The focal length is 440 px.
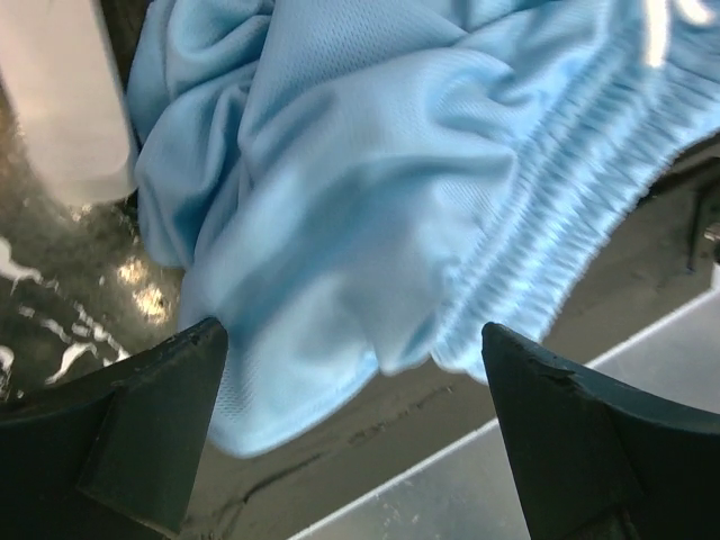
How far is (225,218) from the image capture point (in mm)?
145

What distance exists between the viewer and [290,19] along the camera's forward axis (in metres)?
0.13

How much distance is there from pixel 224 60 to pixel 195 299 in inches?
3.16

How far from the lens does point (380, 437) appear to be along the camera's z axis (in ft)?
0.93

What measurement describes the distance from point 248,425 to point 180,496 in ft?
0.14

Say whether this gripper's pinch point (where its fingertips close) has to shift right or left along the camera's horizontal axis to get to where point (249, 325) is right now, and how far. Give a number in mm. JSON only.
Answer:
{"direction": "left", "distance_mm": 35}

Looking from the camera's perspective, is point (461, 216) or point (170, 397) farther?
point (461, 216)

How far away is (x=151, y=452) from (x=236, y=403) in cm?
5.4

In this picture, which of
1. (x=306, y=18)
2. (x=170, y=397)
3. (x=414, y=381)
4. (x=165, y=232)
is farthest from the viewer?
(x=414, y=381)

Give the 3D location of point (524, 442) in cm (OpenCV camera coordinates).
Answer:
(4.3, 4.4, 11.4)

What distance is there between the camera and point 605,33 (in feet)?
0.50

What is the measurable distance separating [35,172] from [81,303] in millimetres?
63

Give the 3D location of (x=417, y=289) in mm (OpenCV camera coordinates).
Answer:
(19, 5, 145)

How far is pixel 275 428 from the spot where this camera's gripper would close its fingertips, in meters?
0.05

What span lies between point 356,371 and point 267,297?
4.5cm

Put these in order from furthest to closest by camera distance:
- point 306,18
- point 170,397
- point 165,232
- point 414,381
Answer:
point 414,381 → point 165,232 → point 306,18 → point 170,397

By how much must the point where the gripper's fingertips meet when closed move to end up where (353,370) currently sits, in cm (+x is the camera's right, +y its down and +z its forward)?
(-0.1, 1.6, 1.3)

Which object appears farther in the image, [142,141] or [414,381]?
[414,381]

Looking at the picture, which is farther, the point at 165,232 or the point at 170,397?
the point at 165,232

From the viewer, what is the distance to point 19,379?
0.598ft

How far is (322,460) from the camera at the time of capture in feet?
0.89

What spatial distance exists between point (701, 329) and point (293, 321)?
41.3 cm

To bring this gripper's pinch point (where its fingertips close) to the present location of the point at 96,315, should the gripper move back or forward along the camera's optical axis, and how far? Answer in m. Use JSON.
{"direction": "forward", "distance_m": 0.034}

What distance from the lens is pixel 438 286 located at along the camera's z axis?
14.7 cm

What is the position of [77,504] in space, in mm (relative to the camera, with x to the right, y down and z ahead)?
(-46, 37, 70)

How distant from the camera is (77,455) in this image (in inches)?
2.74

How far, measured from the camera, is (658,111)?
0.503ft
